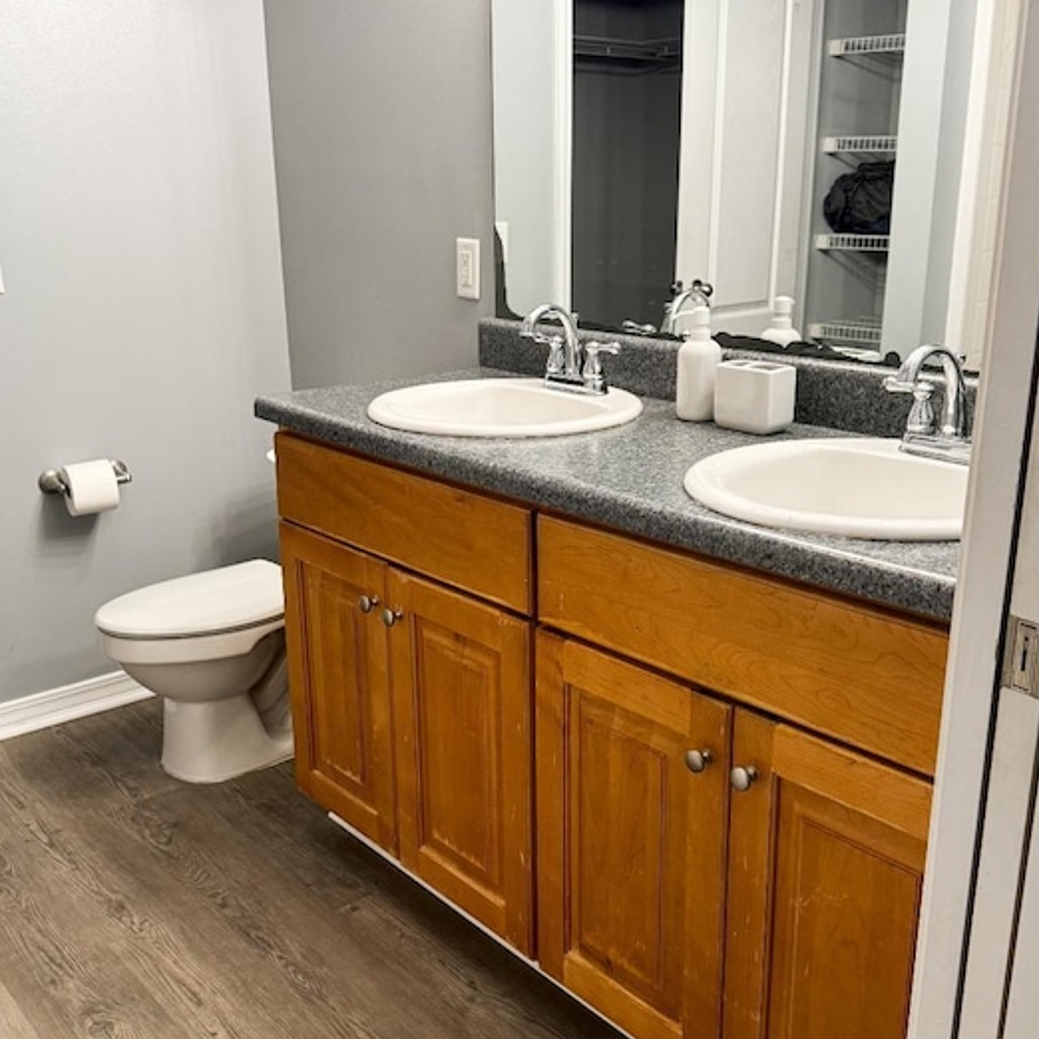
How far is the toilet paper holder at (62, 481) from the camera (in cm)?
283.2
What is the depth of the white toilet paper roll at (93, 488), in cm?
281.8
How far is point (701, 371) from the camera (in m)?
1.96
